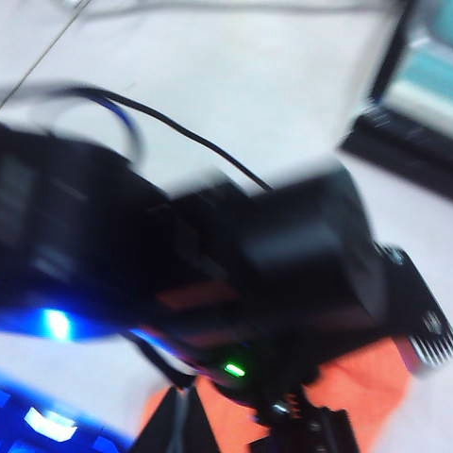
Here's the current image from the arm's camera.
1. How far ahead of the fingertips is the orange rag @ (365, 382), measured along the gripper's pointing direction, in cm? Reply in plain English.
Along the gripper's pointing direction, the orange rag @ (365, 382) lies ahead of the fingertips by 17.1 cm.
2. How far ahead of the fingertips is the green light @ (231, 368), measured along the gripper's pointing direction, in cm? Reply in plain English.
Along the gripper's pointing direction, the green light @ (231, 368) lies ahead of the fingertips by 7.6 cm.
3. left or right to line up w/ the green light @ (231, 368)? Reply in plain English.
For alignment with the green light @ (231, 368), the direction of travel is right.
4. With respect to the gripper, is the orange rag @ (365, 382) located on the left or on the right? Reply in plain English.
Relative to my fingers, the orange rag @ (365, 382) is on my right.
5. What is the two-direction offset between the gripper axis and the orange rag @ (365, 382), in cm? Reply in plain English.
To line the gripper up with the orange rag @ (365, 382) in its own frame, it should move 12.2 cm right and 20.9 cm down.
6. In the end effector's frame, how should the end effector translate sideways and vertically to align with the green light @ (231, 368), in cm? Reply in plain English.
Aligning the claw with the green light @ (231, 368) in the gripper's own frame takes 1.2 cm right and 8.3 cm down.
